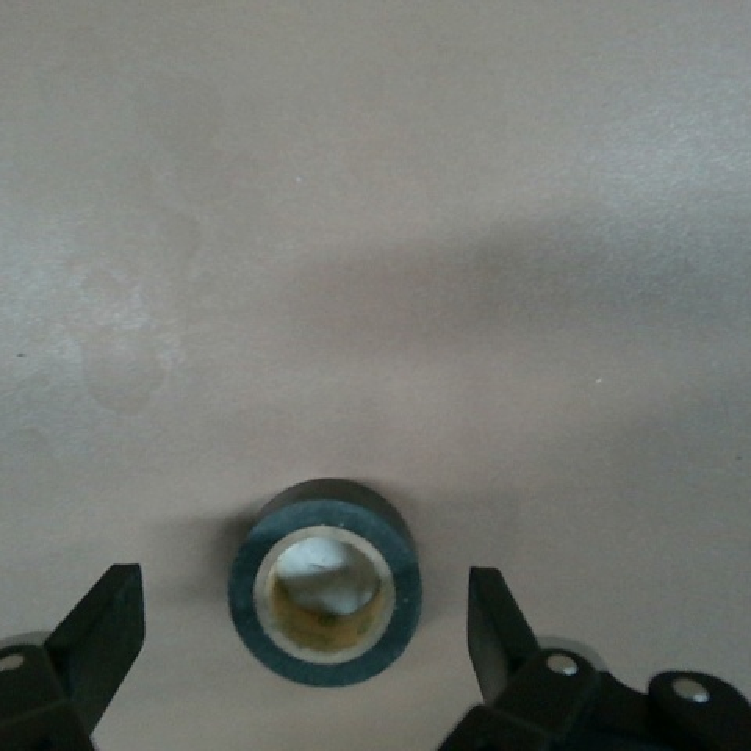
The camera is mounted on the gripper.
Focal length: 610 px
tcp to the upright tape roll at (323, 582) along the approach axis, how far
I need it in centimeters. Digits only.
1.6
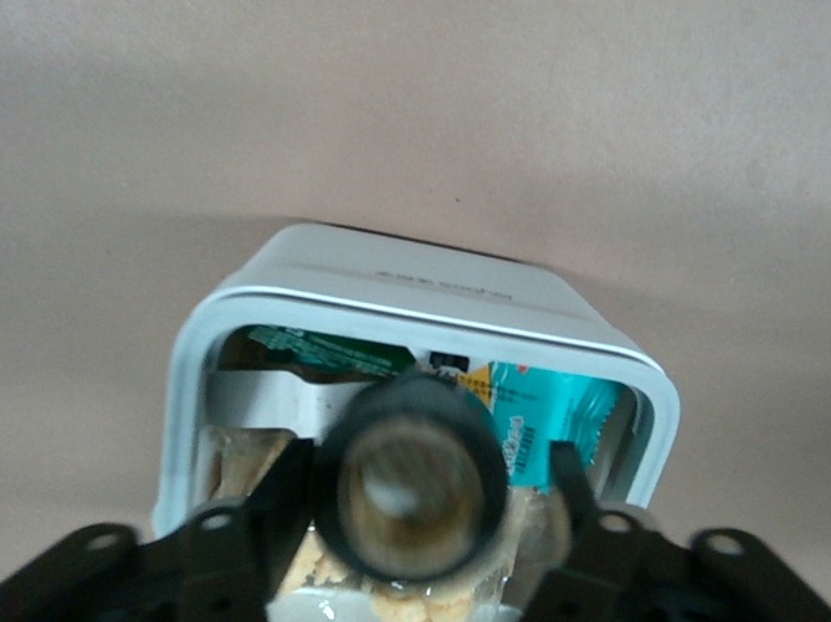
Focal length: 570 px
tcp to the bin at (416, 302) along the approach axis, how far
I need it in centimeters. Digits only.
1.0
